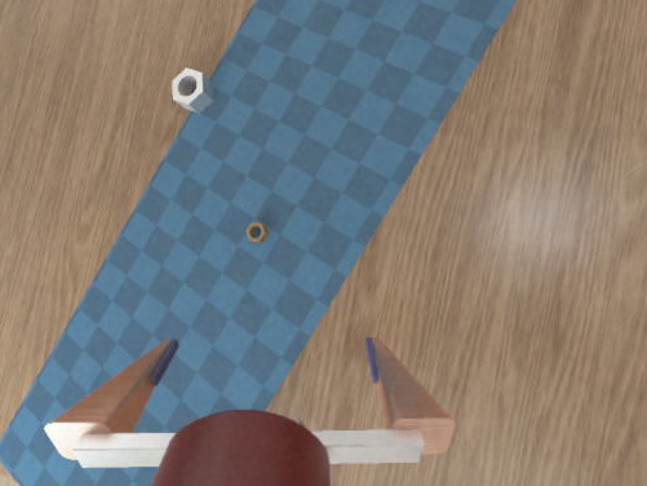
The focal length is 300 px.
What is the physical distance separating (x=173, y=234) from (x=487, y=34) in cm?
32.1

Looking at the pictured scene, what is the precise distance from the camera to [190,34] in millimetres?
312

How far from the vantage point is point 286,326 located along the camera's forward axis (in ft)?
0.84

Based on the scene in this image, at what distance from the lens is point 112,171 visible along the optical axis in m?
0.32

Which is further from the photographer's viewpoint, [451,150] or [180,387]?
[180,387]

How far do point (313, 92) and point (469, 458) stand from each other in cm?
31.6

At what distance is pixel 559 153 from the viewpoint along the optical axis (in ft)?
0.73

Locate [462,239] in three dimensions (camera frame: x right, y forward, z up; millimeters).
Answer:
(107, 233, 3)

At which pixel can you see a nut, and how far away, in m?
[253, 228], 0.268 m

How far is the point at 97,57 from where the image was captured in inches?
13.30

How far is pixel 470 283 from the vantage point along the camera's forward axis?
0.23m

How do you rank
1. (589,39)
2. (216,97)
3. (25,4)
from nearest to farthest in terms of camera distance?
(589,39)
(216,97)
(25,4)

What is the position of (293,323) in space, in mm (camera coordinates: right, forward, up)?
(-25, 256, -68)

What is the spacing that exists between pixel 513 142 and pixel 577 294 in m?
0.12

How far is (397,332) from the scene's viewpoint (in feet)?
0.78

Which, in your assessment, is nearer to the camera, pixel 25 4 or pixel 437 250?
pixel 437 250

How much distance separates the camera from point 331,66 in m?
0.27

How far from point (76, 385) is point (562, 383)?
0.42m
